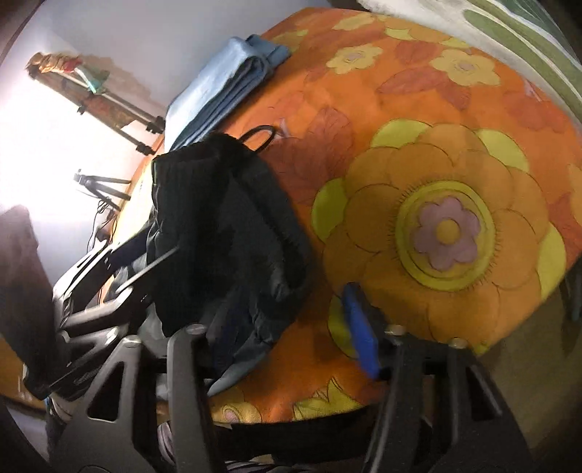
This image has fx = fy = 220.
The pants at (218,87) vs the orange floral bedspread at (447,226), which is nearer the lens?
the orange floral bedspread

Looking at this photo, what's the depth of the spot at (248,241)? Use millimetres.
138 mm

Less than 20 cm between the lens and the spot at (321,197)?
yes

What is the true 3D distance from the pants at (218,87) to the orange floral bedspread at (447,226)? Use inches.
11.9 in

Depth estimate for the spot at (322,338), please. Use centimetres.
12.1 cm

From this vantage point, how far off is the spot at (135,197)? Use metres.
0.450 m

